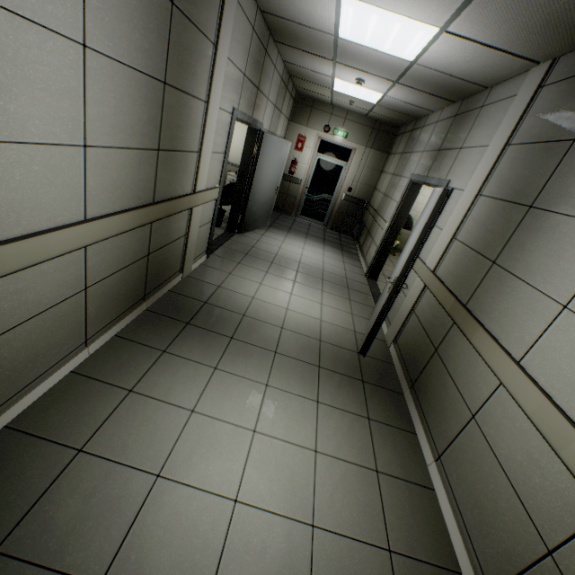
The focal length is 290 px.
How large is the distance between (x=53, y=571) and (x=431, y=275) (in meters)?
3.71

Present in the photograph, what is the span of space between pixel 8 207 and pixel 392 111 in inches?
283

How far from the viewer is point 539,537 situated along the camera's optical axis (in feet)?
4.79

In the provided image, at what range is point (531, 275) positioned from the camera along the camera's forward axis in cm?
203

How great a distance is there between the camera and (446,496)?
2107mm

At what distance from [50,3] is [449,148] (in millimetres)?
4506

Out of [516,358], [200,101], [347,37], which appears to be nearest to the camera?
[516,358]

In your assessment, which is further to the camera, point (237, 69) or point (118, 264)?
point (237, 69)

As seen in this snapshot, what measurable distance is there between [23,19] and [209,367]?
94.1 inches

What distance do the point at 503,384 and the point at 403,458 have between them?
1043 mm

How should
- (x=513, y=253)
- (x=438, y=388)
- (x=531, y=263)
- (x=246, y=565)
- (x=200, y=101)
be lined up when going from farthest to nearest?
(x=200, y=101)
(x=438, y=388)
(x=513, y=253)
(x=531, y=263)
(x=246, y=565)

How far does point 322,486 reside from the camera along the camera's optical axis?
2004mm

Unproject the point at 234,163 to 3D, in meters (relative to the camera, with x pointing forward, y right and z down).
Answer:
(8.98, -1.67, -3.86)

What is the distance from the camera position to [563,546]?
135 centimetres

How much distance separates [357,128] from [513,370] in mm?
8151

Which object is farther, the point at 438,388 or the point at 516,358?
the point at 438,388

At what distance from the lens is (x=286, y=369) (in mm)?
2936

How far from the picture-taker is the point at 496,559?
64.3 inches

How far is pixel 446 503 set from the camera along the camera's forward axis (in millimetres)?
2080

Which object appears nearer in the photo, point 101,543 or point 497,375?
point 101,543

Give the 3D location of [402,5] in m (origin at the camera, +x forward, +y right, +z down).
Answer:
(2.48, 0.99, -2.43)

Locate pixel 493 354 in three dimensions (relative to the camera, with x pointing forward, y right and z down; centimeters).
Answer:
(207, 149, 48)

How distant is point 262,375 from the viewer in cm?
276
